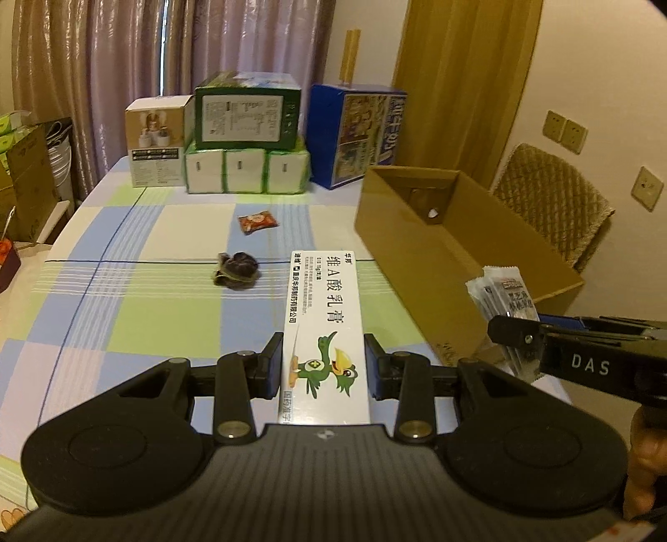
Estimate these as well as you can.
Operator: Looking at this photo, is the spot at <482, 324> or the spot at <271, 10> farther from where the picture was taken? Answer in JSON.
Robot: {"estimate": "spot at <271, 10>"}
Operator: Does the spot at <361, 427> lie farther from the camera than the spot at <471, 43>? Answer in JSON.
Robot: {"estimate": false}
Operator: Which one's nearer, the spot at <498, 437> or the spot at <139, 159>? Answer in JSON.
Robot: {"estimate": "spot at <498, 437>"}
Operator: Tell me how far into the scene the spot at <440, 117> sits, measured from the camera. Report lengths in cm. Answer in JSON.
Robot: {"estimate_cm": 82.8}
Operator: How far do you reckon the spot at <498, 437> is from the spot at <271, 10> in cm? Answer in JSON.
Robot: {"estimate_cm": 166.5}
